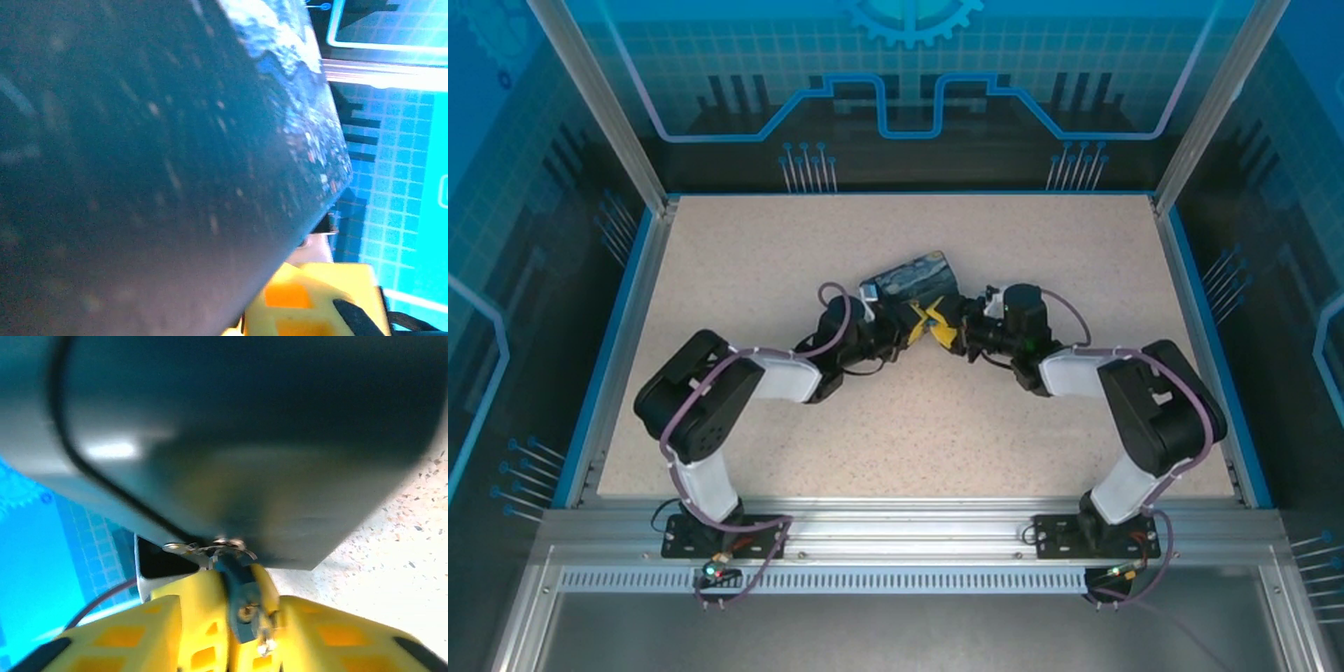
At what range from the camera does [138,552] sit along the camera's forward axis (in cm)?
18.0

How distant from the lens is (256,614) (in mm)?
97

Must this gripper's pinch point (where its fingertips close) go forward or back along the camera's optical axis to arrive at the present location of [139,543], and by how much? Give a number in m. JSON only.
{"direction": "forward", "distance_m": 0.088}

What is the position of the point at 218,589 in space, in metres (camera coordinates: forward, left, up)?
(0.100, 0.002, -0.030)

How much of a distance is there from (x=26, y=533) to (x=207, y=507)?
31.06 inches

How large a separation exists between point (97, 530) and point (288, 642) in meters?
0.725

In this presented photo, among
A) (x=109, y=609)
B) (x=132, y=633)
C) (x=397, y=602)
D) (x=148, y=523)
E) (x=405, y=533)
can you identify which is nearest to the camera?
(x=132, y=633)

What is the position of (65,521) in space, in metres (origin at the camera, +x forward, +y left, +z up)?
(0.703, 0.412, -0.039)

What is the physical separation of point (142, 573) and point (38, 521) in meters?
0.667

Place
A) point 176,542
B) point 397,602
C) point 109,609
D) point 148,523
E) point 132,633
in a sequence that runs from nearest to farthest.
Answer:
point 132,633 → point 148,523 → point 176,542 → point 397,602 → point 109,609

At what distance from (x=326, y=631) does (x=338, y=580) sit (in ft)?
0.680

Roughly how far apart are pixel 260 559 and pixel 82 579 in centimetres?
69.7

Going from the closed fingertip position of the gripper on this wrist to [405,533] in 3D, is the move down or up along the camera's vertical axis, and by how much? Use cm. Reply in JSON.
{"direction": "up", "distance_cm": 1.8}

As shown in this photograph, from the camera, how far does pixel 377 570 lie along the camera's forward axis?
0.198 metres

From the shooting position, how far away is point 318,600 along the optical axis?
12.37 inches

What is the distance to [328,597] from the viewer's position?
28.8 centimetres

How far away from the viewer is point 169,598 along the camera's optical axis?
86 millimetres

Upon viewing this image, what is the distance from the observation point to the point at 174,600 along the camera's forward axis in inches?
3.34

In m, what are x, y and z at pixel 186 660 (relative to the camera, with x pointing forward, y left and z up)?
(0.099, 0.014, -0.056)

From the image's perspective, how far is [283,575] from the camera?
1.350 feet

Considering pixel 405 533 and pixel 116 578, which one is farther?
pixel 116 578

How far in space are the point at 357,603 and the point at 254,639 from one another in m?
0.176

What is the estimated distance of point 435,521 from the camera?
0.141 metres

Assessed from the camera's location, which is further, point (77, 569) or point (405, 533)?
point (77, 569)

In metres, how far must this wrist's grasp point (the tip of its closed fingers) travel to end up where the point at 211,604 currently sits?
0.008

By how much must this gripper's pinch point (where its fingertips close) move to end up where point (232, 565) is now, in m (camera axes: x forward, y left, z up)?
(0.011, -0.002, 0.013)

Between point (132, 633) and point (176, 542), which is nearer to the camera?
point (132, 633)
